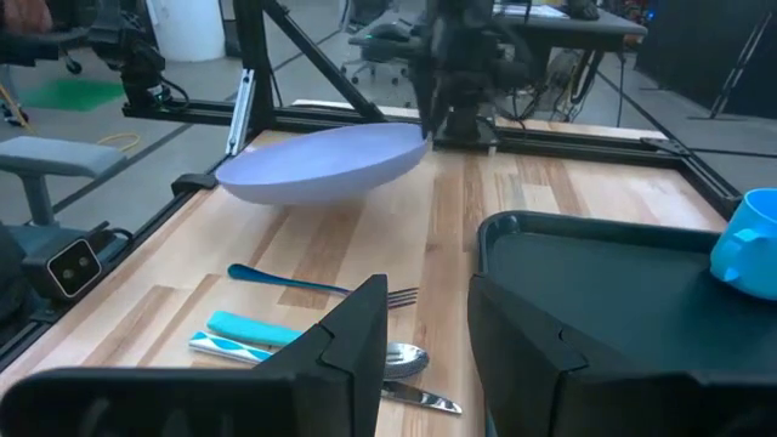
**Suppose a robot must pull the cup, not push it, so it lines up with the image centre. Which side of the cup should the gripper hold, right or left?**
Left.

**When listing objects in order starting from the image's left edge, does the cup come before or after the gripper?**
After.

